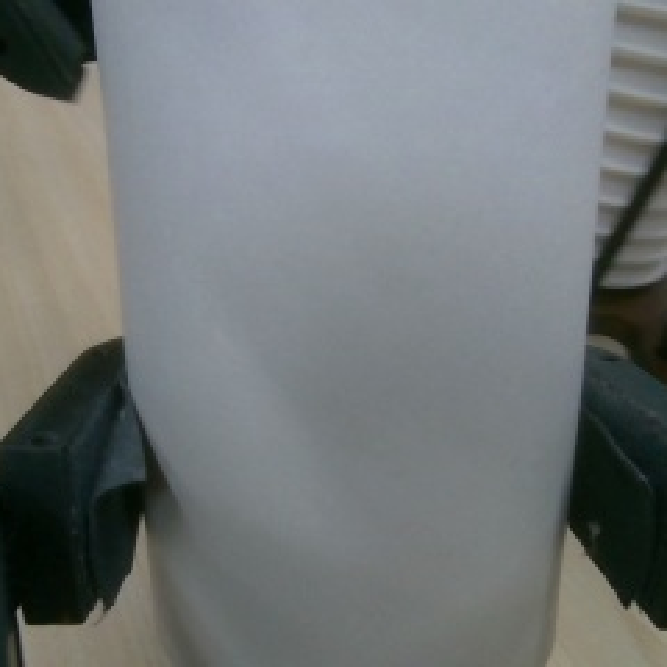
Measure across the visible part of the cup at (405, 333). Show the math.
Physical size ≈ 5.4 cm
Opposite edges: (126, 333), (585, 333)
Apparent size = 585 - 126 = 459 px
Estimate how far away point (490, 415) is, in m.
0.066
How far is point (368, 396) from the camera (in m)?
0.062
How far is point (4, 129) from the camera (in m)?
0.329
